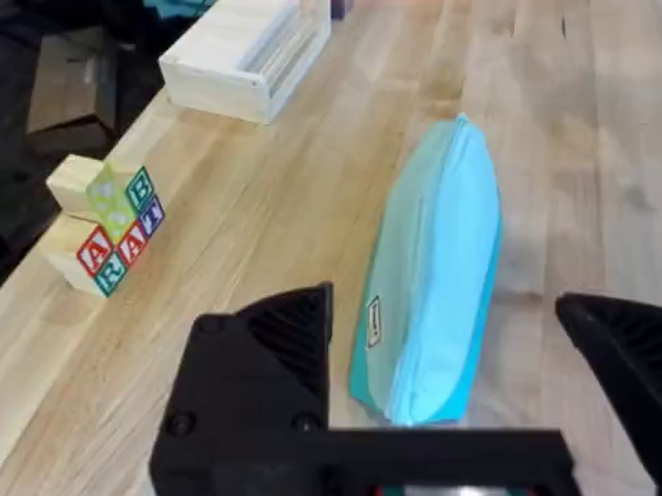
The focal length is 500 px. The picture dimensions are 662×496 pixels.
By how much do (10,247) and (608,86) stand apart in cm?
151.6

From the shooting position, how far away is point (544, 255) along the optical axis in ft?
1.310

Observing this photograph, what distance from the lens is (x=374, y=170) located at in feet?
1.520

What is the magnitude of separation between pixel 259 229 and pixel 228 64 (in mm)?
173

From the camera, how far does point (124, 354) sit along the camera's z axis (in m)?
0.357

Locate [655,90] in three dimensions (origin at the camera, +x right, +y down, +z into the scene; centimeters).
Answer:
(34.3, -16.6, 52.9)

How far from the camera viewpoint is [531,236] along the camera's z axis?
1.350 ft

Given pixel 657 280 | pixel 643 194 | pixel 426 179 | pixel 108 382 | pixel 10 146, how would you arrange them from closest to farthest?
1. pixel 426 179
2. pixel 108 382
3. pixel 657 280
4. pixel 643 194
5. pixel 10 146

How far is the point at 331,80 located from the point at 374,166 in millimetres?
141

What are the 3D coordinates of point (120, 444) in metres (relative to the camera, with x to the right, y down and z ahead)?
(-0.134, 0.125, 0.320)

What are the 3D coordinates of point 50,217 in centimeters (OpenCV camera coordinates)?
(-83.2, -9.2, 150.0)

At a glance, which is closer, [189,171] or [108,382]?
[108,382]

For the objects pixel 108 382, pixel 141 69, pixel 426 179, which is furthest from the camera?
pixel 141 69

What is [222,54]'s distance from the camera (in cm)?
49.0

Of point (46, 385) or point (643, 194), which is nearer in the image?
point (46, 385)

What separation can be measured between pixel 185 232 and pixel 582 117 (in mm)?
401

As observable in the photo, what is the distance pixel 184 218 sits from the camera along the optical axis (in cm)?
43.3

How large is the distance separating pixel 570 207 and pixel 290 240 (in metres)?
0.241

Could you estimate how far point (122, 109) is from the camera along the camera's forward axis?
1840 mm

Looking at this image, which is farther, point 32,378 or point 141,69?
point 141,69

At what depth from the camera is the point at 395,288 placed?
285mm

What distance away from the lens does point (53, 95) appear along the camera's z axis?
68.13 inches

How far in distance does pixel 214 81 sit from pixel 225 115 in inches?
1.50
